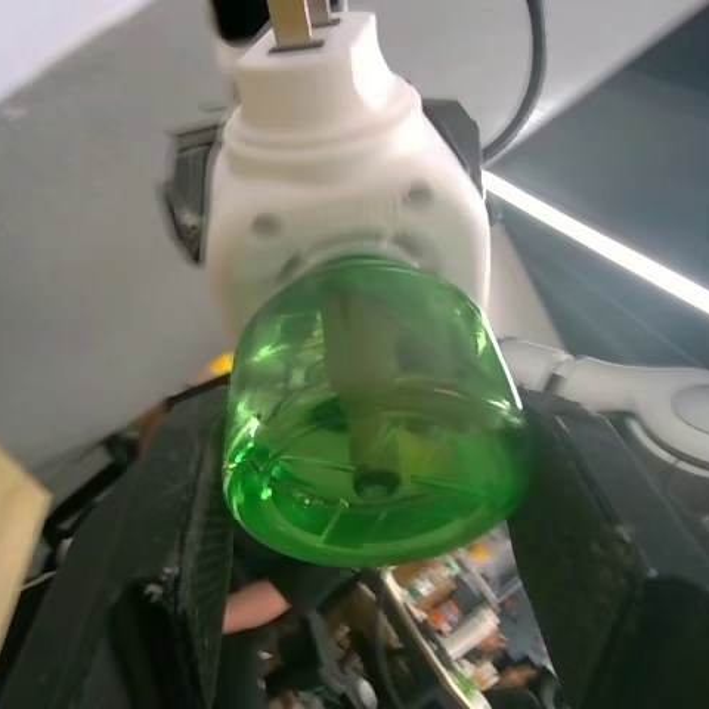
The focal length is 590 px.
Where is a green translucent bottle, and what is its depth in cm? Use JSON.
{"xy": [377, 442], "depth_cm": 7.5}
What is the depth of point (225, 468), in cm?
7.5
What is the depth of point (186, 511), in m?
0.065
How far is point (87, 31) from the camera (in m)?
0.541
